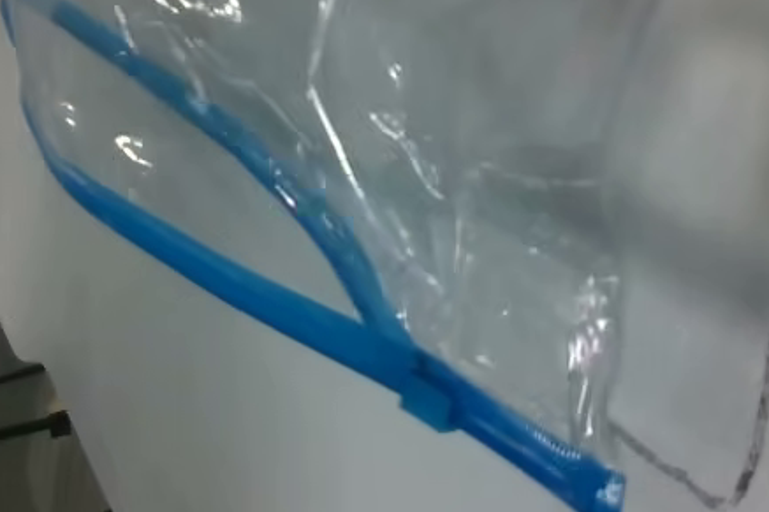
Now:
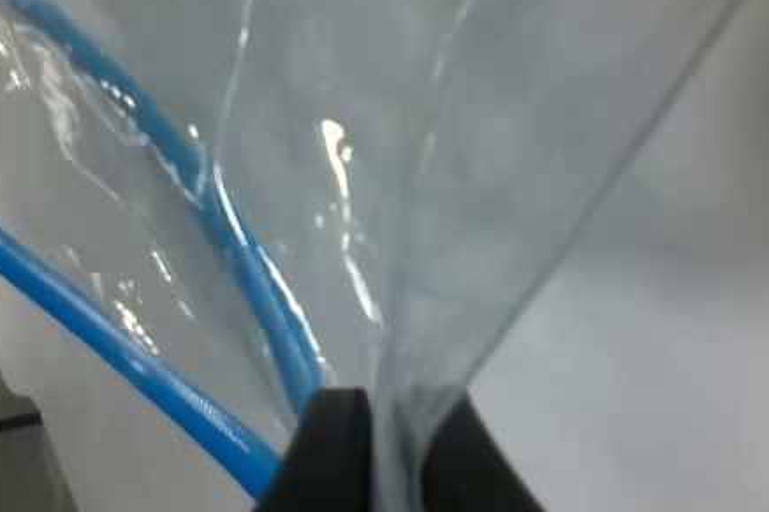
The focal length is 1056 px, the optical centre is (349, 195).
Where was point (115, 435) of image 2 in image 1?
[121, 383]
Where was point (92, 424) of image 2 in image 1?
[99, 378]
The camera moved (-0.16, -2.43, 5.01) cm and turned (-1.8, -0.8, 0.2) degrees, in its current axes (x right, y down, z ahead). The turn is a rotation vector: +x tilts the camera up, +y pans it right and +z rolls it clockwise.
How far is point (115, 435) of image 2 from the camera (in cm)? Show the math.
Match in image 1: (121, 383)
Lens distortion: small
Corrected for the turn = (121, 383) rotated by (1.8, 0.8, -0.2) degrees = (138, 349)
Disparity in y = 349 - 435 = -86 px
Pixels from centre = 349 - 195 = 154 px
Depth = (focal length · move down - pixels from centre · move ahead) / disparity = (1056 · (-2.43) - 154 · 5.01) / (-86) = (-2566.08 - 771.54) / (-86) = -3337.62 / (-86) = 38.8 cm
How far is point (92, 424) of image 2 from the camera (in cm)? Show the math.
Match in image 1: (99, 378)
Lens distortion: small
Corrected for the turn = (99, 378) rotated by (1.8, 0.8, -0.2) degrees = (116, 344)
Disparity in y = 344 - 424 = -80 px
Pixels from centre = 344 - 195 = 149 px
Depth = (focal length · move down - pixels from centre · move ahead) / disparity = (1056 · (-2.43) - 149 · 5.01) / (-80) = (-2566.08 - 746.49) / (-80) = -3312.57 / (-80) = 41.4 cm
